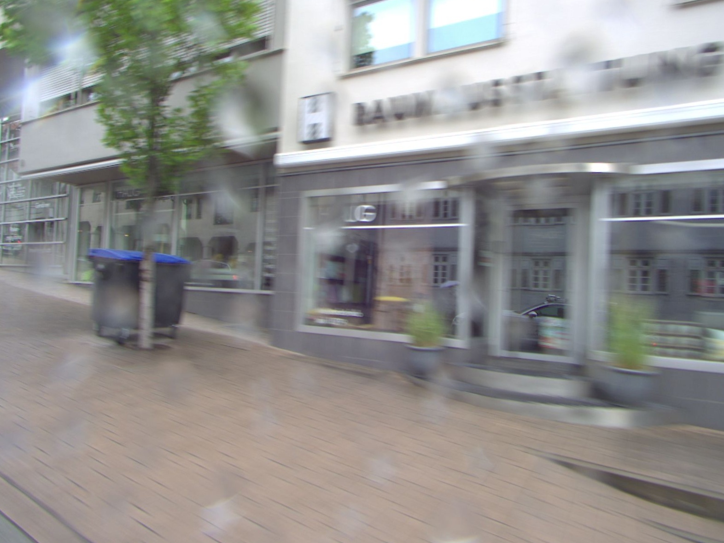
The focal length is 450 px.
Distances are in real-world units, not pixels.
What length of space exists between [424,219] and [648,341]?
359 centimetres

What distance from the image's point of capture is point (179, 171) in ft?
22.5

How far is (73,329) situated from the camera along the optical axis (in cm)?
748

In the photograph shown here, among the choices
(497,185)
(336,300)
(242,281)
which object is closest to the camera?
(497,185)

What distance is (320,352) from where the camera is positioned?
7.01 metres

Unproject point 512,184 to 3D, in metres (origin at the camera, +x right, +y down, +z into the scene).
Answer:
(1.89, -1.05, 5.74)

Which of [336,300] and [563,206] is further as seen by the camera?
[336,300]

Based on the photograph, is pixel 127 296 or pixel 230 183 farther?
pixel 230 183

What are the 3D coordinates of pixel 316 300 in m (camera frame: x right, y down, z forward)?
(-0.78, 0.49, 7.79)

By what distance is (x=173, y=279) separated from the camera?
713cm

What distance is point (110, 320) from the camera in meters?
6.66

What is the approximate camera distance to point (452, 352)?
19.9 feet

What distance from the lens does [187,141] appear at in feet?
22.2

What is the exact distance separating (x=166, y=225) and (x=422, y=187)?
1172 centimetres

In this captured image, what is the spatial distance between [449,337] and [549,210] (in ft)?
7.47

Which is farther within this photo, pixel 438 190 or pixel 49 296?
pixel 49 296

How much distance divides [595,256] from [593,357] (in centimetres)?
111

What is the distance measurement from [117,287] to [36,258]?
12.7m

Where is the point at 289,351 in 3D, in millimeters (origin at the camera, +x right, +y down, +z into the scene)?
(-1156, 1228, 7264)

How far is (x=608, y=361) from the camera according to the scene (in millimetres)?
5142

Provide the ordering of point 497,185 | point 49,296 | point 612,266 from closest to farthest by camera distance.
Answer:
point 612,266, point 497,185, point 49,296

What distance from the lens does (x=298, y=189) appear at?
24.3 feet

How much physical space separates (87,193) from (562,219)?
1288 cm
